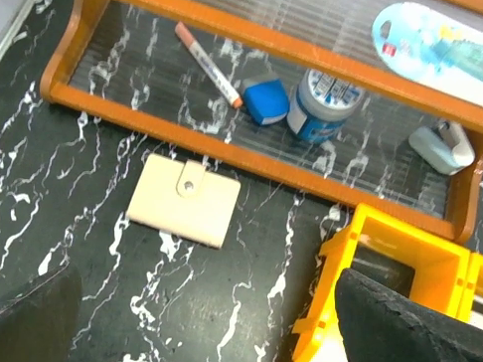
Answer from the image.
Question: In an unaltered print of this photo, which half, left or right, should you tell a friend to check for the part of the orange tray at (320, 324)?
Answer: right

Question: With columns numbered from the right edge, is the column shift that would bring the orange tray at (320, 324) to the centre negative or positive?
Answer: positive

